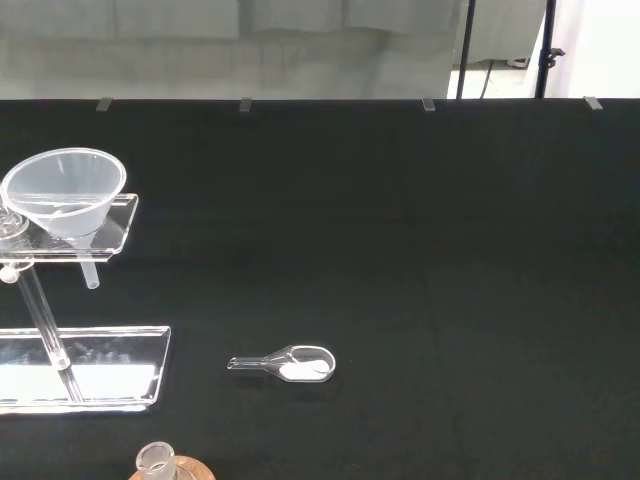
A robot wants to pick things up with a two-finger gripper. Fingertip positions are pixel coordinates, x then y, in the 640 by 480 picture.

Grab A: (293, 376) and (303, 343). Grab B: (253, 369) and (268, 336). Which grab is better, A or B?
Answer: A

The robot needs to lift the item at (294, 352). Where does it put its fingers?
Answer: [[297, 383], [311, 336]]

